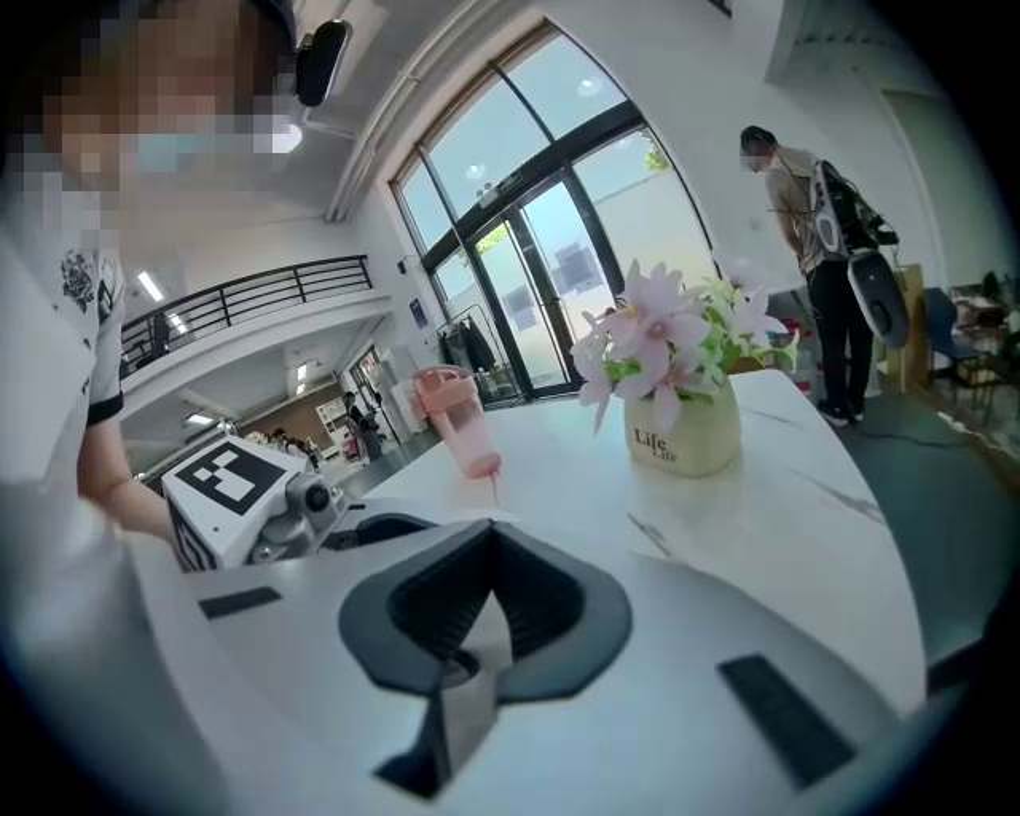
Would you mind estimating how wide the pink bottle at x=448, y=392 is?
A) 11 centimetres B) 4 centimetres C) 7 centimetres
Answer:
C)
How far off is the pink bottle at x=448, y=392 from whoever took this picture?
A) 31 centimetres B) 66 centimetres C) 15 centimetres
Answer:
A)
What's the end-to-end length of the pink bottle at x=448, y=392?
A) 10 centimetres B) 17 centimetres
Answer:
B)
